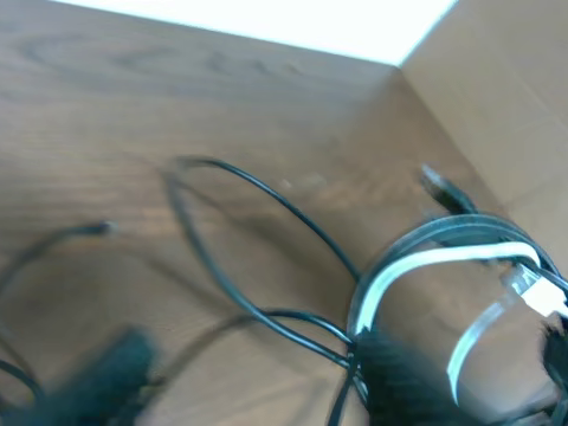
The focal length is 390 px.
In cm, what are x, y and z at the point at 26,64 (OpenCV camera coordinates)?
(-27.0, -15.6, 38.0)

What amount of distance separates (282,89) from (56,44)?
32.4 cm

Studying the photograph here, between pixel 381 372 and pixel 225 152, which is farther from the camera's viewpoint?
pixel 225 152

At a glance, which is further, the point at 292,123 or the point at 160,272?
the point at 292,123

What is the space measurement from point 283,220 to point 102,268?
21.3 centimetres

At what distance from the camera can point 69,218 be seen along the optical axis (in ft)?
1.048

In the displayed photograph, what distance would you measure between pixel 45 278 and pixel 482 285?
58.8 cm

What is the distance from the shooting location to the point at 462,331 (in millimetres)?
521

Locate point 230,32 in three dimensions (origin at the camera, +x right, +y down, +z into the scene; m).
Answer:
(-0.090, -0.299, 0.629)

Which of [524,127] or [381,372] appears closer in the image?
[381,372]

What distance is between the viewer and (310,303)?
1.354 feet

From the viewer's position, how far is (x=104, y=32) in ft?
1.536

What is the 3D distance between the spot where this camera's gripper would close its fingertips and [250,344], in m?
0.269

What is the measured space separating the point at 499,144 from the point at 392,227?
39.1 centimetres

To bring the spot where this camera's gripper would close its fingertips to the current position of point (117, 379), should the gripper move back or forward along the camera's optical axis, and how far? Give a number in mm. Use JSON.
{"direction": "back", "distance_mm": 24}

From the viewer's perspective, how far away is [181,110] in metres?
0.466

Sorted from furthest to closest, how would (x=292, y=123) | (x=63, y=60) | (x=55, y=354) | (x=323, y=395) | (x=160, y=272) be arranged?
1. (x=292, y=123)
2. (x=63, y=60)
3. (x=323, y=395)
4. (x=160, y=272)
5. (x=55, y=354)

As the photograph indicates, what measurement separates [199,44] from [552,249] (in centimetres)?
73.0

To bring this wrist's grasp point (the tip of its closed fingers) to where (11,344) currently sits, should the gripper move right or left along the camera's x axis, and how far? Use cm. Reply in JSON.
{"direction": "left", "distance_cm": 18.1}

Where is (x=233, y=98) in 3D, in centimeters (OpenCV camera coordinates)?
(-7.1, -16.0, 53.5)

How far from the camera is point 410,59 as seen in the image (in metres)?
0.907

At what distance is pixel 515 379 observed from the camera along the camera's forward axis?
527mm

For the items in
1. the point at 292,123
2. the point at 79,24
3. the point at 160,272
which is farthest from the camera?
the point at 292,123

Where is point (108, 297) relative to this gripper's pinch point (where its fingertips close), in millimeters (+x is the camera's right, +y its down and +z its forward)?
(-135, 35, 208)

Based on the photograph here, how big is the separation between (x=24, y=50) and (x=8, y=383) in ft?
1.108

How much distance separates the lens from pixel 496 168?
2.644 feet

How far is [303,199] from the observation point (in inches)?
19.50
